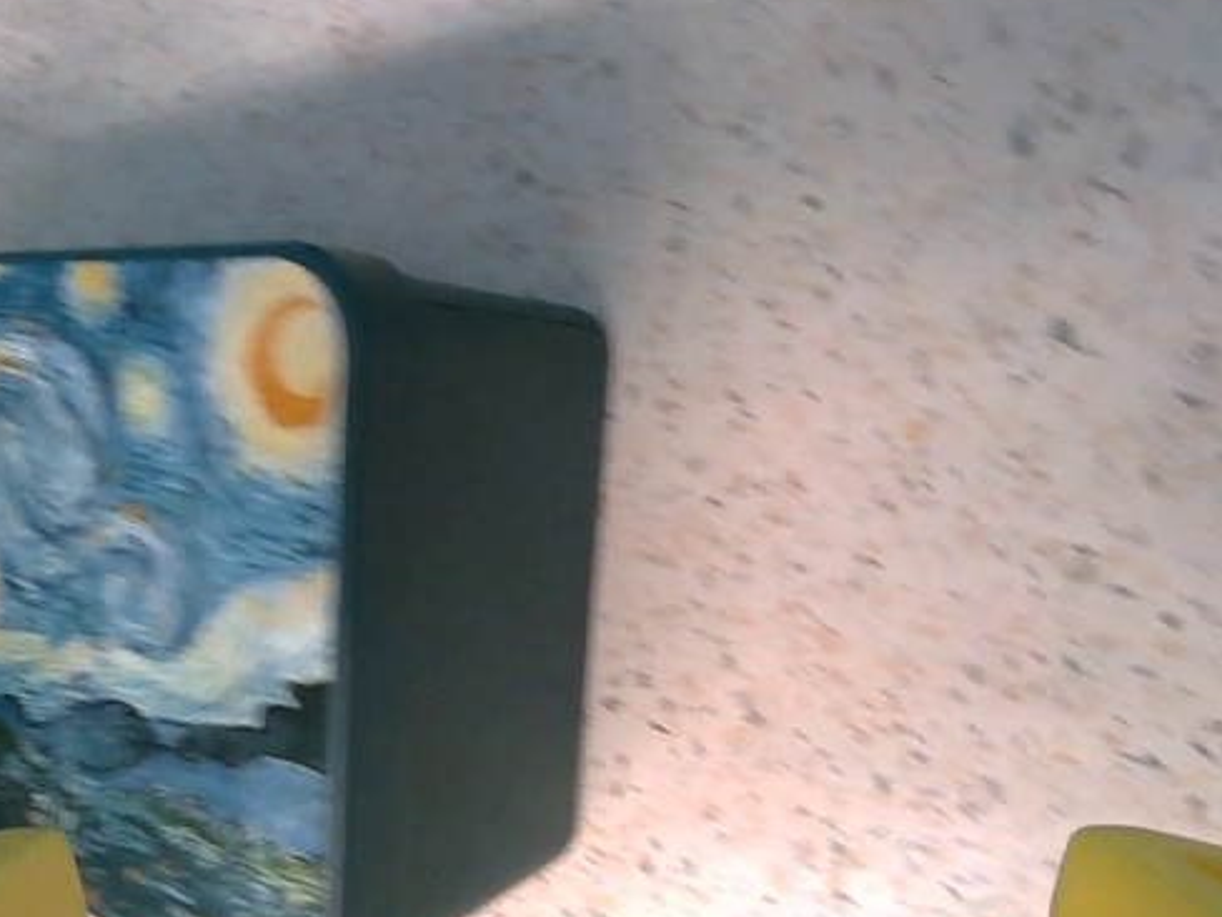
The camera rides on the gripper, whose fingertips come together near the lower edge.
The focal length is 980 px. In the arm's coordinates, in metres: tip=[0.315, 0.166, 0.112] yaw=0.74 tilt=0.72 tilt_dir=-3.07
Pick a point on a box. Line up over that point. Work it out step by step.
Box: at (121, 630)
Spot straight below the gripper: (879, 684)
Offset right in the picture ≈ -0.113 m
Offset up in the picture ≈ 0.011 m
Picture right, in the arm's axes = (cos(yaw), sin(yaw)) = (cos(0.74), sin(0.74)) = (0.738, 0.674)
Picture up, in the arm's axes = (-sin(yaw), cos(yaw)) = (-0.674, 0.738)
Move = offset right × picture right + offset up × picture up = -0.113 × (0.738, 0.674) + 0.011 × (-0.674, 0.738) = (-0.091, -0.068) m
New position = tip + move = (0.315, 0.166) + (-0.091, -0.068) = (0.224, 0.098) m
Distance to move = √((-0.091)² + (-0.068)²) = 0.114 m
Lined up before moving (within 0.02 m)? 0.114 ≥ 0.02, so no
